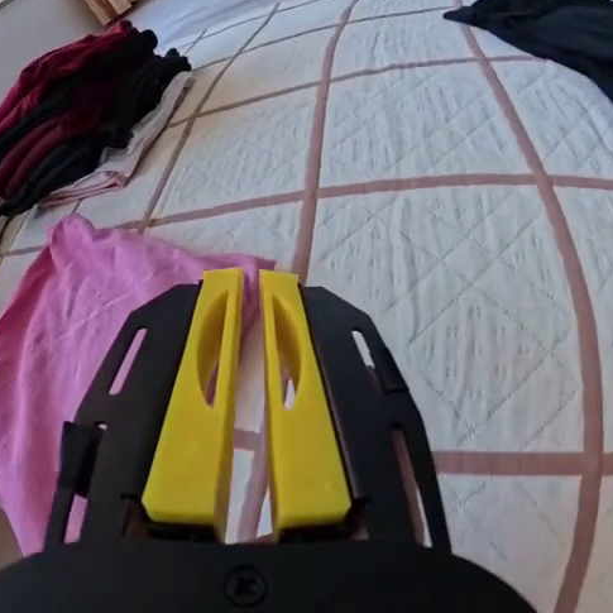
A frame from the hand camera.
- the spot at pixel x=42, y=207 distance to camera (m): 0.499
- viewer distance to the spot at pixel x=171, y=493 (m): 0.058
- the spot at pixel x=330, y=195 compared to the spot at pixel x=532, y=297, nearer: spot at pixel x=532, y=297
- the spot at pixel x=143, y=427 depth from viewpoint (m): 0.067
- Euclidean the spot at pixel x=532, y=297–the spot at pixel x=330, y=195 (m): 0.170
